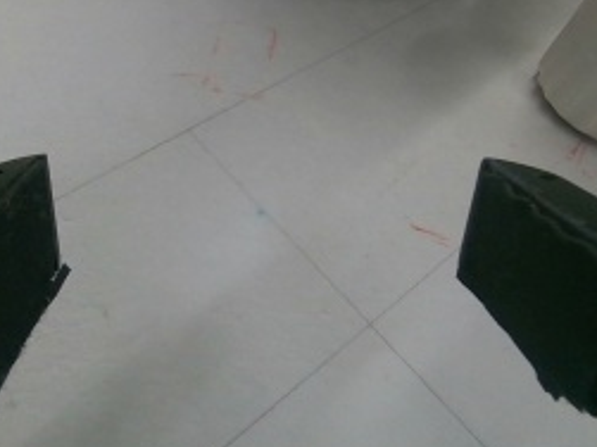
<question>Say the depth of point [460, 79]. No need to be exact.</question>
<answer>I'd say 23 cm.</answer>
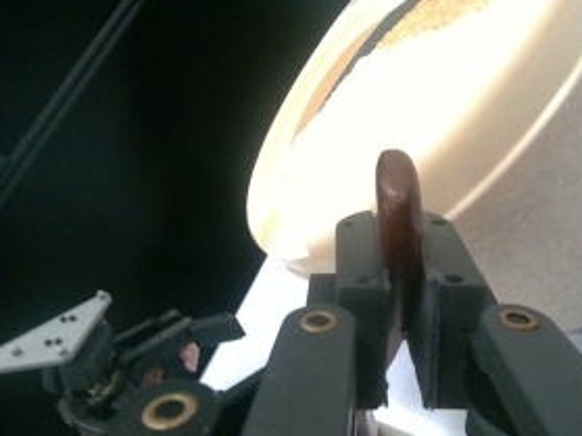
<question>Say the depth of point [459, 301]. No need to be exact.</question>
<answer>I'd say 7 cm.</answer>
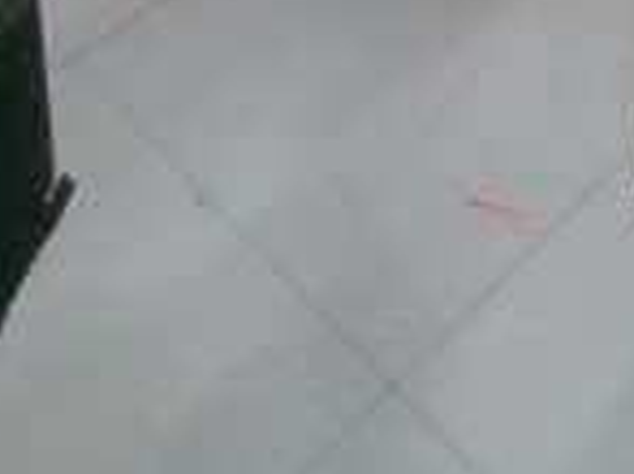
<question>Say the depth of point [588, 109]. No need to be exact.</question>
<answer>I'd say 20 cm.</answer>
